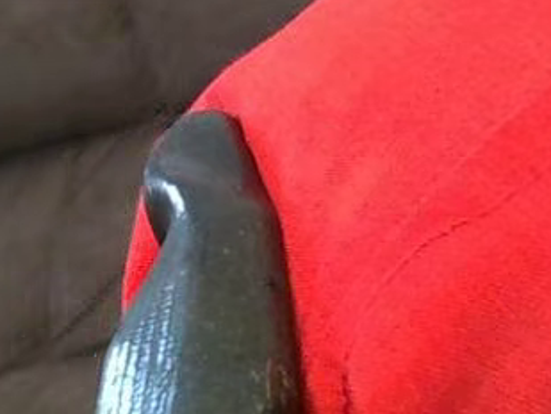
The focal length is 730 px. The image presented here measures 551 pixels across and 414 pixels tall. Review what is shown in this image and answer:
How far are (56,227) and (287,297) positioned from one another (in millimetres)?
593

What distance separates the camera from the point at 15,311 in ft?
2.128

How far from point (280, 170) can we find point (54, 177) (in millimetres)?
577

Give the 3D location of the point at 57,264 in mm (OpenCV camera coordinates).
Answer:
(-190, 50, 632)

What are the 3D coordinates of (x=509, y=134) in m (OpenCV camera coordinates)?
(0.019, -0.006, 0.061)

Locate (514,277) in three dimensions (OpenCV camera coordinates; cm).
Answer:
(1.8, 0.5, 5.6)

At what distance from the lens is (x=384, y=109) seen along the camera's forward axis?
2.77 inches

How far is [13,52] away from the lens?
21.92 inches

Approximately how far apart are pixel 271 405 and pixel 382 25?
1.76 inches

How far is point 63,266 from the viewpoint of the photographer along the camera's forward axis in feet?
2.075

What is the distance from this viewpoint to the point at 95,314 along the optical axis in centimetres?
64.3

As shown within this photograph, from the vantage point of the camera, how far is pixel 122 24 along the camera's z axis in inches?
21.76

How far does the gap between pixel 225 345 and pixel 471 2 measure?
44 millimetres

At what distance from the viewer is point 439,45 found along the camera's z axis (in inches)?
2.87

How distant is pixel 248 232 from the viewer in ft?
0.220

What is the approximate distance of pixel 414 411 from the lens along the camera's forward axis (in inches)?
2.20
